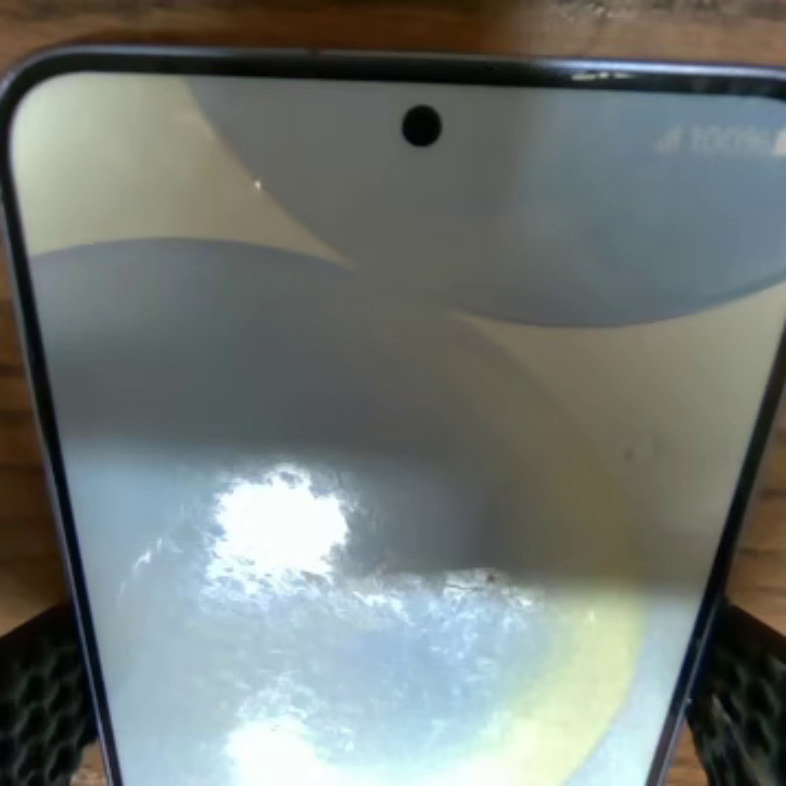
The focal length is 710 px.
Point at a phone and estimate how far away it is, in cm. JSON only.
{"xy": [413, 282], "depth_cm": 6.7}
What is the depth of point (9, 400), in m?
0.08
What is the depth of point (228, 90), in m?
0.06
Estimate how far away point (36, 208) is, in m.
0.07
